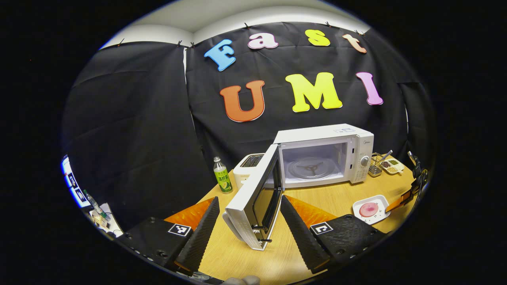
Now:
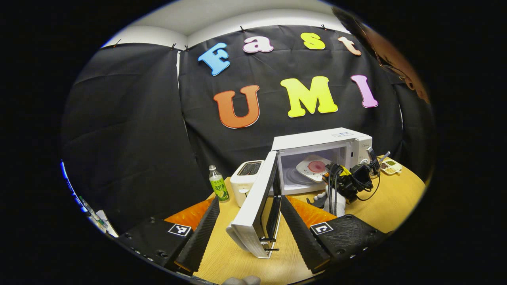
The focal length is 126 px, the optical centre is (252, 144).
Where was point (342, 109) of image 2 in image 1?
[347, 105]
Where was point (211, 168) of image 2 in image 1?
[216, 159]
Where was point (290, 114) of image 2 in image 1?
[294, 109]
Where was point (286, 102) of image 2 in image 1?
[290, 97]
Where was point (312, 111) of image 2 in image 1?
[316, 107]
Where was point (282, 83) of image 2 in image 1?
[287, 78]
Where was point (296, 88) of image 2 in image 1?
[301, 84]
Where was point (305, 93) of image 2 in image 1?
[310, 89]
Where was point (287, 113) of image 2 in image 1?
[292, 108]
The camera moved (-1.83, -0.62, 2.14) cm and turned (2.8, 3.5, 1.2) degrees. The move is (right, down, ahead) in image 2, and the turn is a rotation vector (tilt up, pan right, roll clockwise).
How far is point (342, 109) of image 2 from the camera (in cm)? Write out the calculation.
Same point in image 1: (347, 105)
Lens distortion: too large to triangulate
Depth by eye ≈ 64.4 cm
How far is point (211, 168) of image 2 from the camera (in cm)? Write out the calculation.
Same point in image 1: (216, 159)
Lens distortion: small
Corrected for the turn = (216, 159) rotated by (-2.8, -3.5, -1.2) degrees = (208, 167)
Parallax in x = 208 - 211 = -3 px, too small to triangulate
Depth by eye ≈ 47.7 cm
